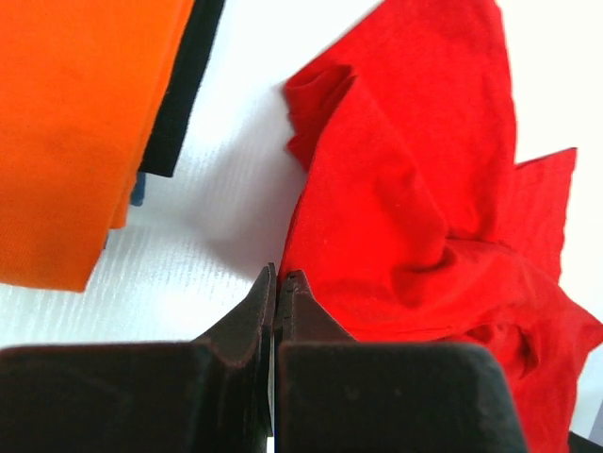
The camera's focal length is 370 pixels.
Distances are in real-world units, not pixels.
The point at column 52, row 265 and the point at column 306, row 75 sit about 151 millimetres from each other.
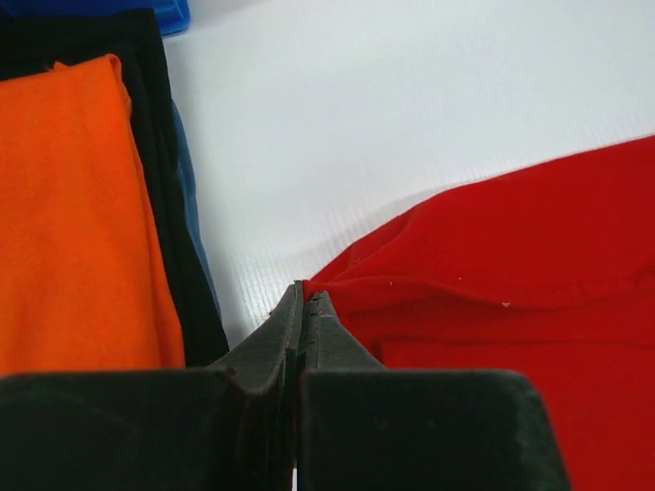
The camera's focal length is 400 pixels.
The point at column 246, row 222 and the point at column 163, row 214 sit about 54 millimetres from each other.
